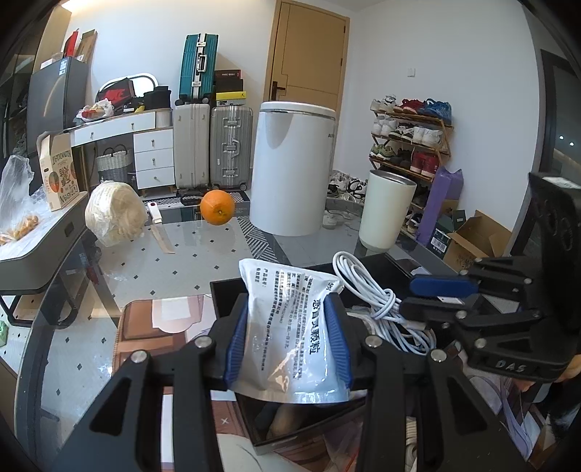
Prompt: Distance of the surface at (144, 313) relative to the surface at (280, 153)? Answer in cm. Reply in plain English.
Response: A straight line from the surface at (280, 153) to the surface at (144, 313) would be 29.0 centimetres long.

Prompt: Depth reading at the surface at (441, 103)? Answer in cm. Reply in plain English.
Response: Judging by eye, the surface at (441, 103) is 103.8 centimetres from the camera.

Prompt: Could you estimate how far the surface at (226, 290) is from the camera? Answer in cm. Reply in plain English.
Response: Seen from the camera, the surface at (226, 290) lies at a depth of 16.0 centimetres.

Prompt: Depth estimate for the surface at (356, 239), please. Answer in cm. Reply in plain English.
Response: The distance between the lens and the surface at (356, 239) is 40.7 centimetres.

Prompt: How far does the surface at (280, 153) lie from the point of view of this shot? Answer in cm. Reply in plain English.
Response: Seen from the camera, the surface at (280, 153) lies at a depth of 32.8 centimetres.

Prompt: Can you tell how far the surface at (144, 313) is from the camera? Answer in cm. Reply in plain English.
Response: Looking through the camera, the surface at (144, 313) is about 19.9 centimetres away.

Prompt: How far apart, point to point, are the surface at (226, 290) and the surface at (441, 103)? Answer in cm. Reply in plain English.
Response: The estimated distance from the surface at (441, 103) to the surface at (226, 290) is 171.1 centimetres.

